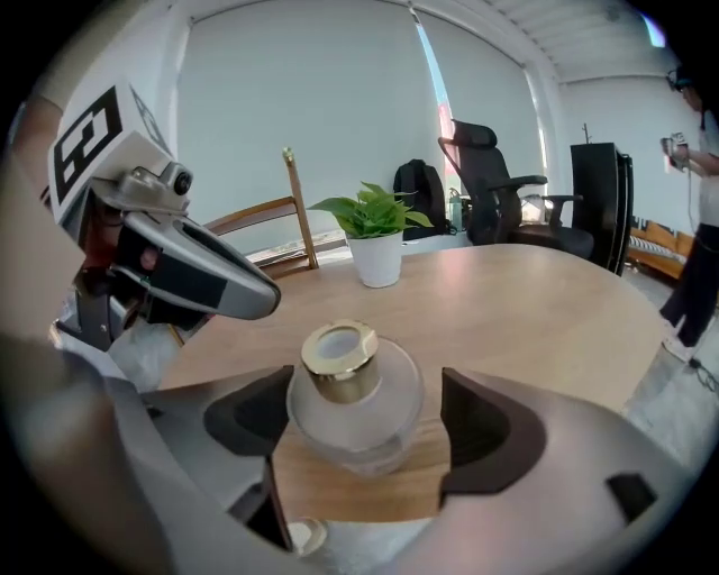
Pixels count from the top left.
Query: Give me the depth of point (434, 256). Roughly is fine.
Result: 455 millimeters
Query: How far is point (452, 356) from where the picture was taken? Roughly is fine.
Result: 169 millimeters
Query: How far does point (485, 191) lie from the point of view of this shot? Roughly is fine.
Result: 763 millimeters
Query: Need to know if point (464, 209) is further from the camera than point (282, 363). (yes/no)
Result: yes
Query: Which one's nearer, point (303, 315) or point (444, 157)?
Result: point (303, 315)
Query: Give the 3D distance separating point (444, 157) and point (282, 363). Roughly is fine.
Result: 1532 millimeters
